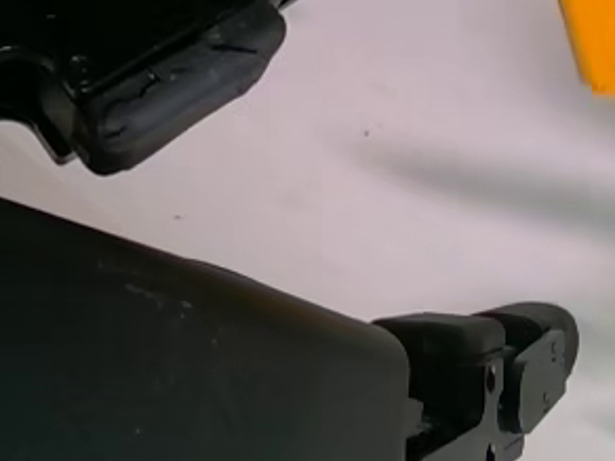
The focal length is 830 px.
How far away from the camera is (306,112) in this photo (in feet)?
1.070

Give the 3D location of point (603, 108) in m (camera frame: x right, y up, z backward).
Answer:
(0.089, 0.037, -0.244)

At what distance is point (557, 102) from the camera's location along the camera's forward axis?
0.253m

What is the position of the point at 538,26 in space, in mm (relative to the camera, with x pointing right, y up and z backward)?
(68, 60, -236)

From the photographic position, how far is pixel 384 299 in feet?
1.327

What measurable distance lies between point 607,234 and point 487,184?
0.045 m

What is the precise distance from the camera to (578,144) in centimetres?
26.0

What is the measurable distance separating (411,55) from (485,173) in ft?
0.174

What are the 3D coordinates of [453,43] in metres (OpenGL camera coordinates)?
(0.047, 0.060, -0.259)

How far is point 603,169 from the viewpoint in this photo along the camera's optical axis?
261mm

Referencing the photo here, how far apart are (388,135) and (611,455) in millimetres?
200

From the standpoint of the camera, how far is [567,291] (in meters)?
0.320

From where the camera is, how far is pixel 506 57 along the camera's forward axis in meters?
0.251

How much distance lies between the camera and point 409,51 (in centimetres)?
27.1

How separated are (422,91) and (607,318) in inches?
4.60

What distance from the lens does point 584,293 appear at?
0.314 m
